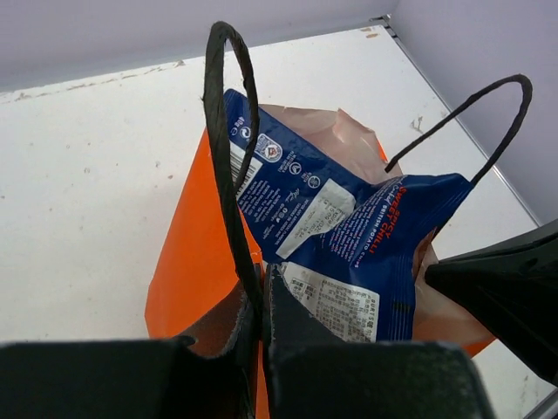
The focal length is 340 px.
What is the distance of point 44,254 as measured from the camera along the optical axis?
0.400 m

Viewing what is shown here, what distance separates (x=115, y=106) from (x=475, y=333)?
53.2 centimetres

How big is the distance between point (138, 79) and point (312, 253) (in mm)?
487

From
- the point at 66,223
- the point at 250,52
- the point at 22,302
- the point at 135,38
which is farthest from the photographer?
the point at 250,52

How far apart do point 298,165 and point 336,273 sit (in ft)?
0.266

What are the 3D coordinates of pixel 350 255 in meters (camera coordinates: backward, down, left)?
(-0.171, 0.022, -0.033)

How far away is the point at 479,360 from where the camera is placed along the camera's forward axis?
1.506 feet

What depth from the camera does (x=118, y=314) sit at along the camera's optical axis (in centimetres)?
39.0

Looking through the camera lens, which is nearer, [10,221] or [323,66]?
[10,221]

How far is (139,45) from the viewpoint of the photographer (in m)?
0.549

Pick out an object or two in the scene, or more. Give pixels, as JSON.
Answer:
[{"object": "dark cord handle", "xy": [227, 140]}]

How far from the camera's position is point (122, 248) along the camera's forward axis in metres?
0.423

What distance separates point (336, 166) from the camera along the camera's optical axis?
22.3 cm

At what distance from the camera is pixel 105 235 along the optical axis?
425 mm

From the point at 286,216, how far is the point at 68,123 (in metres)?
0.425

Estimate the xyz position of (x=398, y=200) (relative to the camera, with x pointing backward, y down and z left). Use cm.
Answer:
(-17.5, -0.6, -5.8)

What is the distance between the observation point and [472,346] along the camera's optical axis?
0.611ft

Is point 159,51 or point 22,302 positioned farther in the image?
point 159,51
